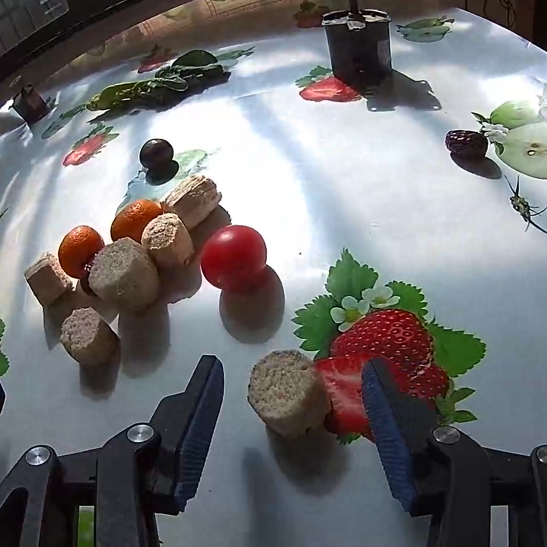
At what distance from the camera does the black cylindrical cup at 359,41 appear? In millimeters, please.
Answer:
252mm
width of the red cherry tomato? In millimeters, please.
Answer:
29mm
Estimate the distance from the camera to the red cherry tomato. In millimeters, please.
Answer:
153mm
